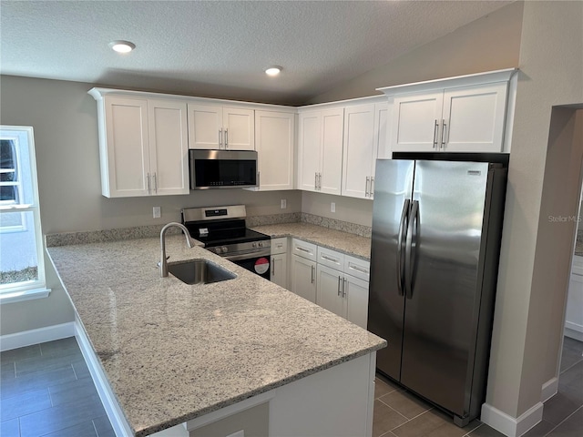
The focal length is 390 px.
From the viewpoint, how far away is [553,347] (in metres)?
2.81

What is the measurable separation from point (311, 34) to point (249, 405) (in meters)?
2.61

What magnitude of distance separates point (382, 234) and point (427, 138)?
0.79 m

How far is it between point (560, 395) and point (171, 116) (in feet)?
13.1

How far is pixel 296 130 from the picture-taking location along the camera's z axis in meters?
4.40

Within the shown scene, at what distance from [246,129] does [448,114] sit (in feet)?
6.77

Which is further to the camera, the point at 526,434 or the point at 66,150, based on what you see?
the point at 66,150

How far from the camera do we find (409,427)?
2.56 meters

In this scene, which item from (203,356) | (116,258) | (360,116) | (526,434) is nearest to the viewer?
(203,356)

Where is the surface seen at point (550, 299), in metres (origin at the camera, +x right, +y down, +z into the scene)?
(1.74, 0.55, 2.59)

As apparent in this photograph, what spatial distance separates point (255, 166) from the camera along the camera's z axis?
4.09 m

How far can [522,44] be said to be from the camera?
2.36 meters

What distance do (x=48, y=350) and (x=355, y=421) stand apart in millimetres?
3028

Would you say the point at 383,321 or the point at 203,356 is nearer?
the point at 203,356

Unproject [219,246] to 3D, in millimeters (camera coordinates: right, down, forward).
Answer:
(-695, 267, 3711)

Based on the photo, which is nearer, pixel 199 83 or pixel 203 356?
pixel 203 356

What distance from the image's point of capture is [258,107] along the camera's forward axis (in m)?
4.08

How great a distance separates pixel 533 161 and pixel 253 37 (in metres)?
2.10

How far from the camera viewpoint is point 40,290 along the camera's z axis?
11.7 ft

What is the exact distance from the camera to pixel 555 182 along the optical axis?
7.85ft

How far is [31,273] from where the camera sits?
3.63 metres

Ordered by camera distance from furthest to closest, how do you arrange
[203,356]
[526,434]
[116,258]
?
[116,258] → [526,434] → [203,356]

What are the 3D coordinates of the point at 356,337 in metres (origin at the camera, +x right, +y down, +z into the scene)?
(0.29, 0.53, 1.73)
